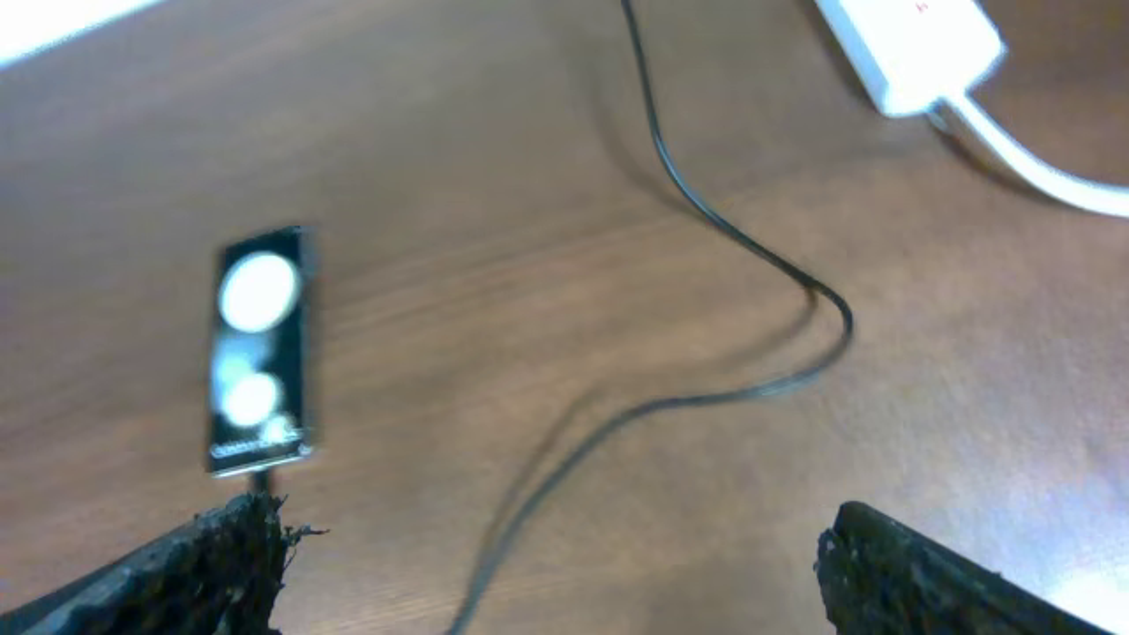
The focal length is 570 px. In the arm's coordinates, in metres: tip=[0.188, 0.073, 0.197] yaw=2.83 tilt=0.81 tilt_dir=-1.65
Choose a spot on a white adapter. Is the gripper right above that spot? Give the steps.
White adapter: pixel (923, 44)
Going straight down, the gripper lands at: (659, 528)
Error right in the picture ≈ 0.162 m
Error up in the picture ≈ 0.253 m
Picture right, in the arm's axes = (cos(yaw), sin(yaw)) = (cos(2.83), sin(2.83)) = (-0.952, 0.307)
Picture up, in the arm's axes = (-sin(yaw), cos(yaw)) = (-0.307, -0.952)
Move = error right × picture right + error up × picture up = 0.162 × (-0.952, 0.307) + 0.253 × (-0.307, -0.952) = (-0.232, -0.191) m
Goal = tip + move = (0.188, 0.073) + (-0.232, -0.191) = (-0.044, -0.118) m
Distance to move = √((-0.232)² + (-0.191)²) = 0.301 m
Lined up (within 0.02 m)? 0.301 ≥ 0.02, so no
